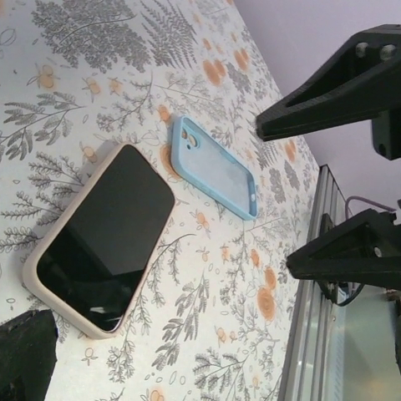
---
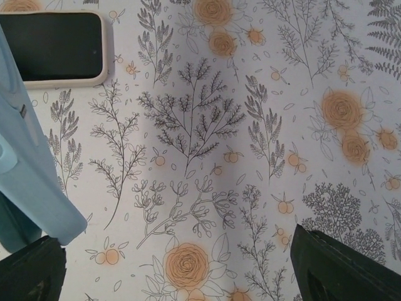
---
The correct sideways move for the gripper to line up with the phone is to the left.
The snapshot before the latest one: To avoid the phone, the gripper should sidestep right.
